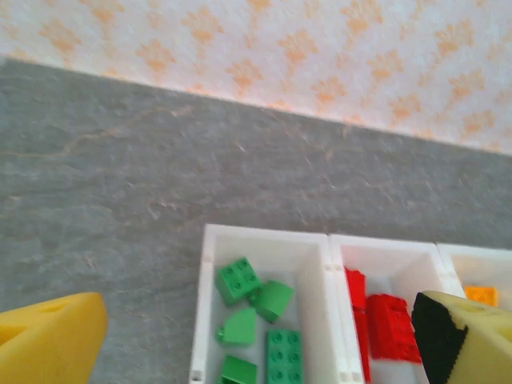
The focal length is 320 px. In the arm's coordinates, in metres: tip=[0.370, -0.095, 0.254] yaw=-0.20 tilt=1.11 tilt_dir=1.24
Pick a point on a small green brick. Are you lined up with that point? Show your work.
Small green brick: pixel (237, 280)
Going straight down, the gripper lands at: (204, 376)
Error right in the image ≈ 0.027 m
Error up in the image ≈ 0.087 m
Image right, in the arm's axes = (cos(yaw), sin(yaw)) = (cos(-0.20), sin(-0.20)) = (0.980, -0.199)
Image up, in the arm's axes = (-sin(yaw), cos(yaw)) = (0.199, 0.980)
Move = error right × image right + error up × image up = 0.027 × (0.980, -0.199) + 0.087 × (0.199, 0.980) = (0.044, 0.080) m
New position = tip + move = (0.370, -0.095) + (0.044, 0.080) = (0.414, -0.015) m
Length of the move = √(0.044² + 0.080²) = 0.091 m
Lined up (within 0.02 m)? 0.091 ≥ 0.02, so no
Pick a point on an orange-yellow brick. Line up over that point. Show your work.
Orange-yellow brick: pixel (486, 295)
Going straight down, the gripper lands at: (204, 376)
Error right in the image ≈ 0.327 m
Error up in the image ≈ 0.096 m
Image right, in the arm's axes = (cos(yaw), sin(yaw)) = (cos(-0.20), sin(-0.20)) = (0.980, -0.199)
Image up, in the arm's axes = (-sin(yaw), cos(yaw)) = (0.199, 0.980)
Move = error right × image right + error up × image up = 0.327 × (0.980, -0.199) + 0.096 × (0.199, 0.980) = (0.340, 0.029) m
New position = tip + move = (0.370, -0.095) + (0.340, 0.029) = (0.710, -0.066) m
Length of the move = √(0.340² + 0.029²) = 0.341 m
Lined up to begin with (within 0.02 m)? 0.341 ≥ 0.02, so no
